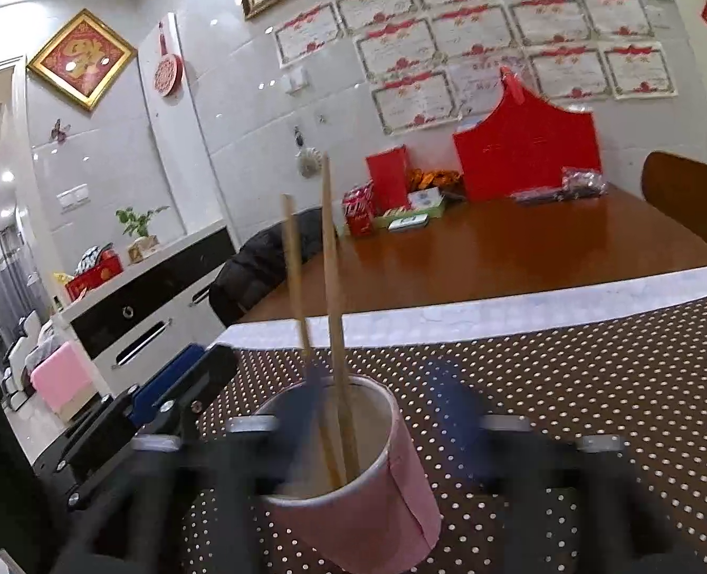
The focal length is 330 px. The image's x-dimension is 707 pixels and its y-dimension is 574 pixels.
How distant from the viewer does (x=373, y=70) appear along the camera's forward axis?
3.068 feet

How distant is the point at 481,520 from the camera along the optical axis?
0.15m

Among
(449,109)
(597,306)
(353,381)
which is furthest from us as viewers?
(449,109)

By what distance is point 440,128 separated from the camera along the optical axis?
0.95 meters

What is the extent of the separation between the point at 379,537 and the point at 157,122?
1.90m

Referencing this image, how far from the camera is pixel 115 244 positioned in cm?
120.1

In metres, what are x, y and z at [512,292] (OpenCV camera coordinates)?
(0.196, 0.007, 0.370)

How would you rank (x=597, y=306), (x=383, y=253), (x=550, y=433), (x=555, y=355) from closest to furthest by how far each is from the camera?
1. (x=550, y=433)
2. (x=555, y=355)
3. (x=597, y=306)
4. (x=383, y=253)

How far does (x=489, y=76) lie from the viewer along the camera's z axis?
806 millimetres

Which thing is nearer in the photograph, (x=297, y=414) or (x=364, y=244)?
(x=297, y=414)

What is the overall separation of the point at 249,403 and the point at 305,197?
104.9 centimetres

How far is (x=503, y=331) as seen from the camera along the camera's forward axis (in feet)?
1.02

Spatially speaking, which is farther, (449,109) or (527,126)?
(449,109)

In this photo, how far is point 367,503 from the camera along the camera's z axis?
104 millimetres

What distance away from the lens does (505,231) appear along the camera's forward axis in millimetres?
567

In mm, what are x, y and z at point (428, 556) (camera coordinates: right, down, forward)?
(40, 161, 140)

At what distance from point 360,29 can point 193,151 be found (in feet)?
3.16

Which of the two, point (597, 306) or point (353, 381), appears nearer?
point (353, 381)

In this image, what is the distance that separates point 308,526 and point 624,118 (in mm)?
1229

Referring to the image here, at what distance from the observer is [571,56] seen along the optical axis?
25.73 inches

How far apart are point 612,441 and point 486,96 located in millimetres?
1075

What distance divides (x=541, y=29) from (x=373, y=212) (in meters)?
0.84

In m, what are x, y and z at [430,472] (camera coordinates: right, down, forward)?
(0.052, 0.132, 0.200)
